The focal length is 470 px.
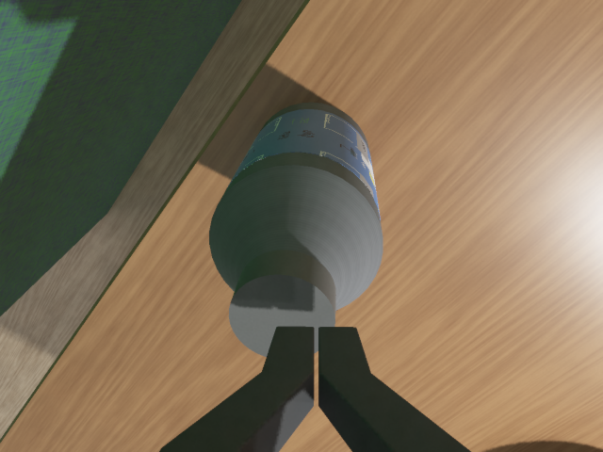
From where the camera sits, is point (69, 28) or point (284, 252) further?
point (69, 28)

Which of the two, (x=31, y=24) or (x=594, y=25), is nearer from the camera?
(x=594, y=25)

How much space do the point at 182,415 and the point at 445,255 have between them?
0.226 metres

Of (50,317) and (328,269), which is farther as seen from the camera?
(50,317)

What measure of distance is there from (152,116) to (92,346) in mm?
612

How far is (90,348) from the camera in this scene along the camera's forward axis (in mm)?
323

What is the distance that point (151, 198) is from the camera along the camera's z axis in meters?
1.120

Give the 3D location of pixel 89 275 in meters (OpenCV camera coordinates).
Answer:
(-0.563, 0.132, 1.241)

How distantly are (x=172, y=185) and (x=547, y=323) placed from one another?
94.7 centimetres

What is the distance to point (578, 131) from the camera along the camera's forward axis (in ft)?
0.751

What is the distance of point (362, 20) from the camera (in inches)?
8.43

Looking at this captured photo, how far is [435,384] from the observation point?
312 mm

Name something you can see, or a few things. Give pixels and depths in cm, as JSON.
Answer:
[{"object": "bottle", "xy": [298, 224], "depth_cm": 14.1}]

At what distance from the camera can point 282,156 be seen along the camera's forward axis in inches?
6.31

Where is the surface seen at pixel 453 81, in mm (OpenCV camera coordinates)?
(73, -69, 223)

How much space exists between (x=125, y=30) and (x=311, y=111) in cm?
31.6

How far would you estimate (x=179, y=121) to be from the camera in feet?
3.369

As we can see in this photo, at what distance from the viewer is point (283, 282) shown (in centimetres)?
12.4
